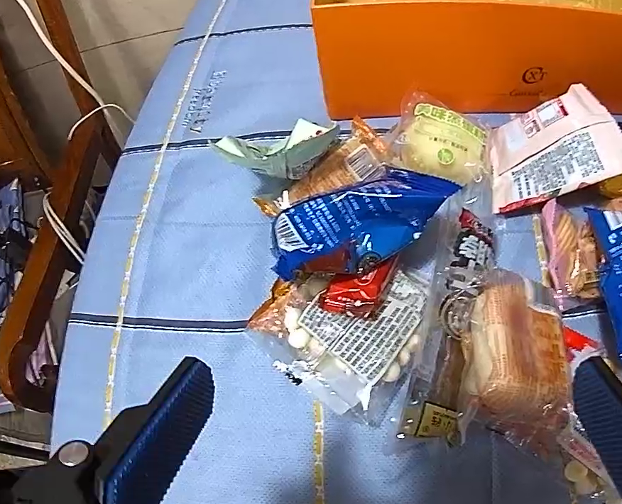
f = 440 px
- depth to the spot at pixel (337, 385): 23.2 centimetres
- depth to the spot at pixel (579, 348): 22.1 centimetres
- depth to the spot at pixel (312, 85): 38.5 centimetres
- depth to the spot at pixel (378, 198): 22.5 centimetres
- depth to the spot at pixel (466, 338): 21.8 centimetres
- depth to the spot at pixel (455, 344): 22.7 centimetres
